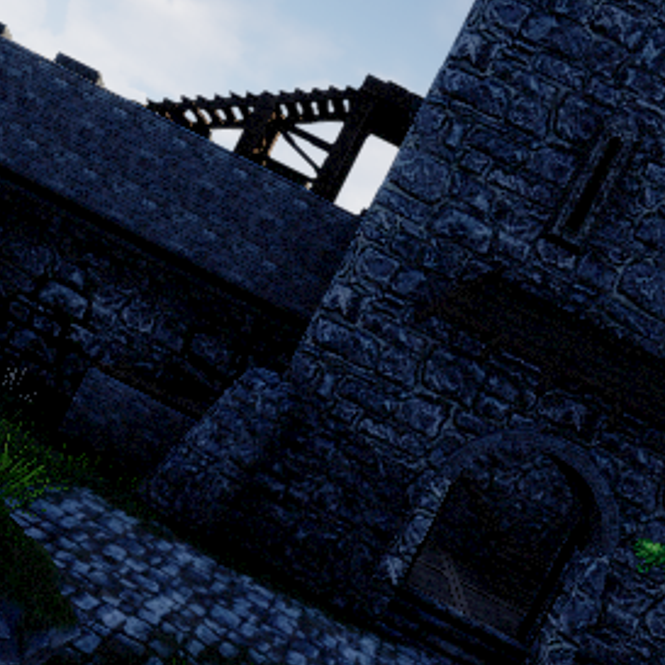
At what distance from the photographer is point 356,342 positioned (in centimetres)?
1398

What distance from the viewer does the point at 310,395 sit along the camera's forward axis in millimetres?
13974

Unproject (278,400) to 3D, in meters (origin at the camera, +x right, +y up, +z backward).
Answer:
(-0.94, -1.25, -13.72)

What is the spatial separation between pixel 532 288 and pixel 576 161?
2.33 meters

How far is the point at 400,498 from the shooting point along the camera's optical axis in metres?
13.7

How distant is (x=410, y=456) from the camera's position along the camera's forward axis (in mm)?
13747

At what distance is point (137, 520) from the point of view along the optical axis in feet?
38.1

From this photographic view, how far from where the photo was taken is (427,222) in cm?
1405

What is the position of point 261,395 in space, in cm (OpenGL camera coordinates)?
(-123, -116, -1371)

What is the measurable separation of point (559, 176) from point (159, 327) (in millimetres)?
9268

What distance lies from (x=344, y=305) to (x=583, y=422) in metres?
4.70

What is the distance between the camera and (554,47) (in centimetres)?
1411

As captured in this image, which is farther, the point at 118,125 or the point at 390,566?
the point at 118,125

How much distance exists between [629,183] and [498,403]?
4438 mm

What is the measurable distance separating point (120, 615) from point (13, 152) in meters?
12.8

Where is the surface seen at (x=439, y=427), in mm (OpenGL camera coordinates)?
(1919, -1731, -13752)

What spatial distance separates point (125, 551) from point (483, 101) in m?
9.65

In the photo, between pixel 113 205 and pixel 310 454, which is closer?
pixel 310 454

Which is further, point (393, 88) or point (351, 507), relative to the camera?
point (393, 88)

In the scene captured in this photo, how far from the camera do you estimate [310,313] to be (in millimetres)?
17206

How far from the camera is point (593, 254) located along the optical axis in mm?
13778
